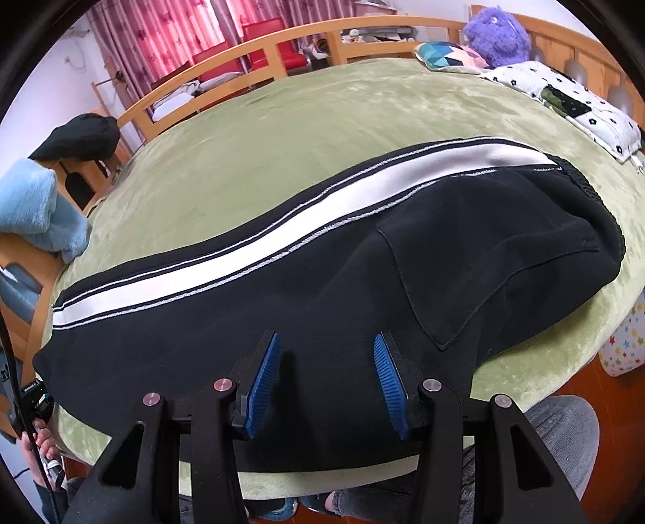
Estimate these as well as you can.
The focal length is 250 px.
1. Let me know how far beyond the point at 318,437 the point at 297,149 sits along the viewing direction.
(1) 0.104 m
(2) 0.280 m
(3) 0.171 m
2
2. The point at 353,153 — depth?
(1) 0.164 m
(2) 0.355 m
2
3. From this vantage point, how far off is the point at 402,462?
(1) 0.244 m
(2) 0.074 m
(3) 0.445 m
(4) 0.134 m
4
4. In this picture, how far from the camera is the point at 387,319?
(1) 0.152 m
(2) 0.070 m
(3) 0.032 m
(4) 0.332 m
1
